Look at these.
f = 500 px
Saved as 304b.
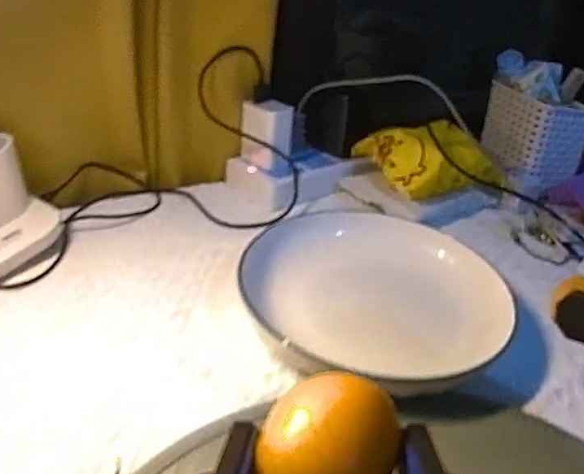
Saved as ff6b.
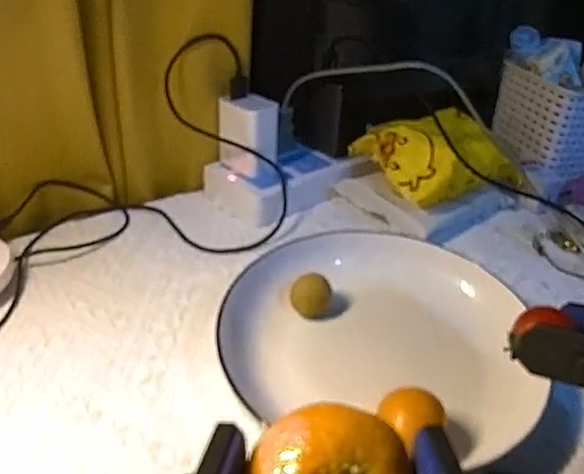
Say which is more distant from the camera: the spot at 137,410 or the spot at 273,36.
spot at 273,36
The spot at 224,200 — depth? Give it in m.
0.39
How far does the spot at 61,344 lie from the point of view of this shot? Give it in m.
0.26
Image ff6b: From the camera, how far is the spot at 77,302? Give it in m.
0.29
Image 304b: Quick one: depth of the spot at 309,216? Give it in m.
0.37
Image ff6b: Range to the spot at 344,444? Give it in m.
0.10
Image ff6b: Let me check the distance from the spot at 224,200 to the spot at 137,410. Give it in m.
0.20
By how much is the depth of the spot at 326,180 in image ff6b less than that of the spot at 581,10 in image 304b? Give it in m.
0.39
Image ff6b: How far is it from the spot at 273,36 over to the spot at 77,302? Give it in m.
0.29
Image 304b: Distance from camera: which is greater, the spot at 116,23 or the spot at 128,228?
spot at 128,228
